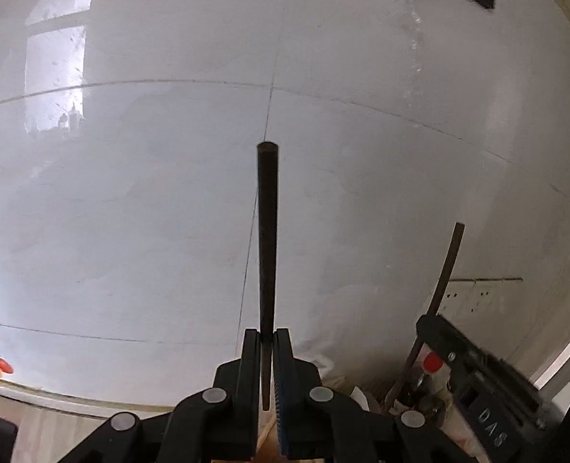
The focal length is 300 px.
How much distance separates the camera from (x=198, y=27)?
171 millimetres

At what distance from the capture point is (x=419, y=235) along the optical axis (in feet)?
1.00

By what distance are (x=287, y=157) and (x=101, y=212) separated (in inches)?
6.65

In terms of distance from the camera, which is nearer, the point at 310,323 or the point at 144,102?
the point at 144,102

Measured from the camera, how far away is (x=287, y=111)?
0.22 m

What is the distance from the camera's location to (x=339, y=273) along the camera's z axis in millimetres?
309

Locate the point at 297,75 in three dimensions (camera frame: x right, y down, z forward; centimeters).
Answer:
(1.2, -11.9, 20.6)

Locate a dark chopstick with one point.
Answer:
[266,241]

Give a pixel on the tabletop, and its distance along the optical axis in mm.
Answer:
(69,434), 321 mm

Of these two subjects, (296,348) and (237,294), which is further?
(296,348)

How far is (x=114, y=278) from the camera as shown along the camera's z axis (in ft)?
0.87

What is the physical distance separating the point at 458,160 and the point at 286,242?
0.656ft

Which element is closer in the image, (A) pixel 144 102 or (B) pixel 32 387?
(A) pixel 144 102

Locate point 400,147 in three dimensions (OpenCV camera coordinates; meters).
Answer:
(0.106, -0.077, 0.251)

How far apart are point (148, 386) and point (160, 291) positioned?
19.9 cm

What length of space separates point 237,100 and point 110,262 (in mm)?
192

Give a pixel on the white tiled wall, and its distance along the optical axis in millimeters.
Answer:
[146,203], 235 millimeters

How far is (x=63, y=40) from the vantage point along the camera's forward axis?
0.14 m

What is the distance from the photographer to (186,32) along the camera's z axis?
0.561ft

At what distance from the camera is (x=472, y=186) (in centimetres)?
28.5
